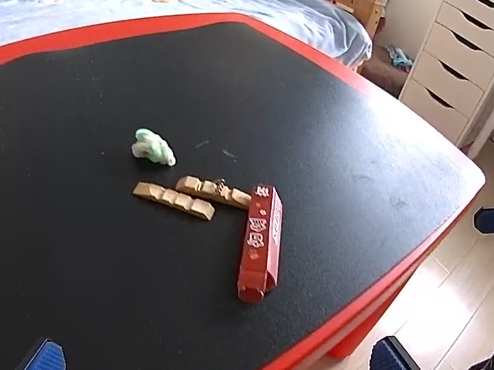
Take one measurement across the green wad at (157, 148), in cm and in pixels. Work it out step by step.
Real span ~ 3.2 cm
Opposite edges: (135, 140), (173, 154)
Span in pixels = sqrt((173 - 135)**2 + (154 - 140)**2) = 40 px
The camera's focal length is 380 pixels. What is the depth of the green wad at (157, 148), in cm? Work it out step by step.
Depth = focal length * real span / span in pixels = 380 * 3.2 / 40 = 30.4 cm
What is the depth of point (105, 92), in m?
0.357
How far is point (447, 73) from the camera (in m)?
1.240
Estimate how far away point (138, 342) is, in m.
0.200
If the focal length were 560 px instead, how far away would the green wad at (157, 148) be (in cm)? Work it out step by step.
Depth = focal length * real span / span in pixels = 560 * 3.2 / 40 = 44.8 cm
